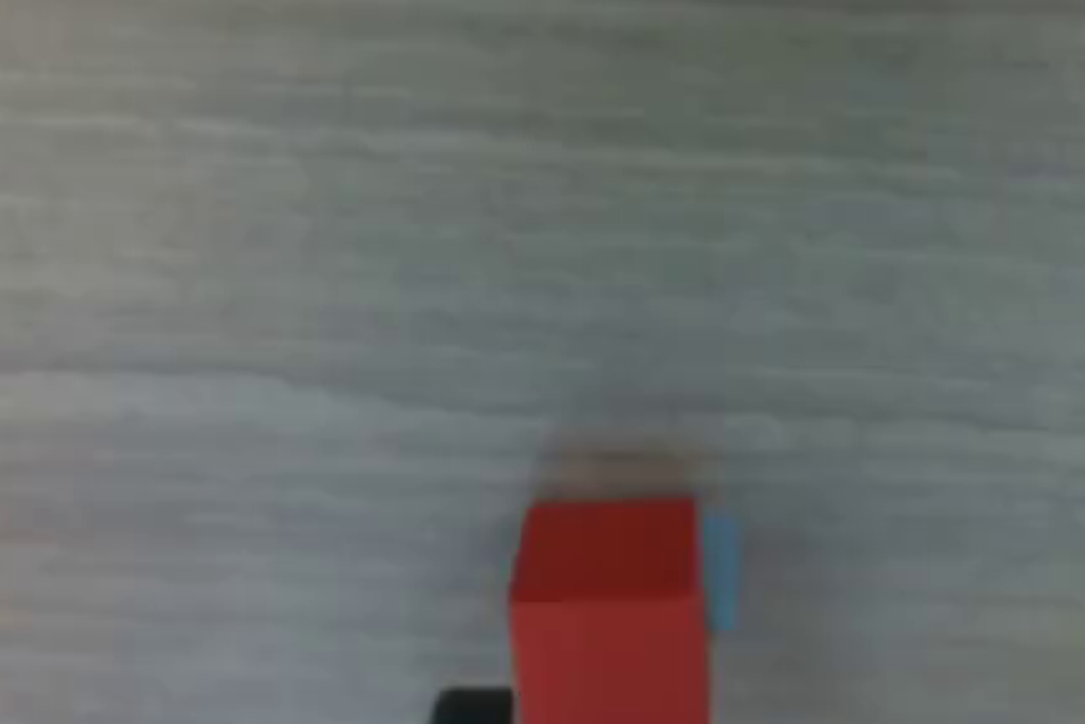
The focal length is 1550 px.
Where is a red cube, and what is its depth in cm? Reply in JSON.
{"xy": [611, 646], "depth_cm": 20.4}
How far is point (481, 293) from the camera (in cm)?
22.0
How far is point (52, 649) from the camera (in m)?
0.240
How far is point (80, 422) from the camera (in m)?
0.229
